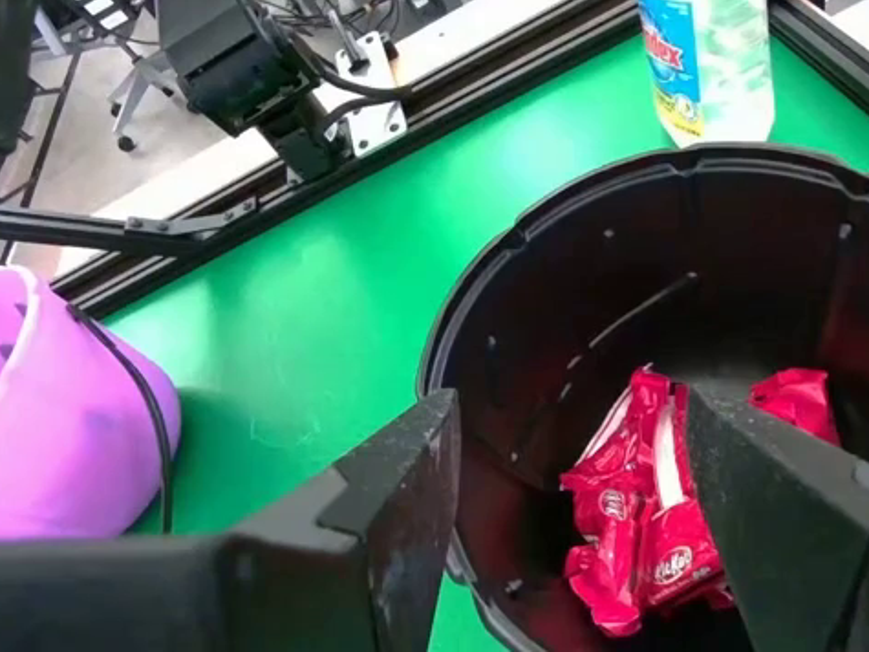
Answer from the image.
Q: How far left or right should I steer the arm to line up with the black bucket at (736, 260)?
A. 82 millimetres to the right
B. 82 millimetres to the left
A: A
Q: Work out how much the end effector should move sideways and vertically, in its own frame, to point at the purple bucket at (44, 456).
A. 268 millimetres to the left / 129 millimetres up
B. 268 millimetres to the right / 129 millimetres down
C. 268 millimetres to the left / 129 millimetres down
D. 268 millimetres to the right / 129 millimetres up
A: C
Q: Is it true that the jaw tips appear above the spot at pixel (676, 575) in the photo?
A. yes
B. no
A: A
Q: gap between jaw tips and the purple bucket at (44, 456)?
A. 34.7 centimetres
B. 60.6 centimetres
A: A
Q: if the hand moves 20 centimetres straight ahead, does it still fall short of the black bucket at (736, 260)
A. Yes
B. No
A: B
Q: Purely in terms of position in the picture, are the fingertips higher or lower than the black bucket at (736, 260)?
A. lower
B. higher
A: A
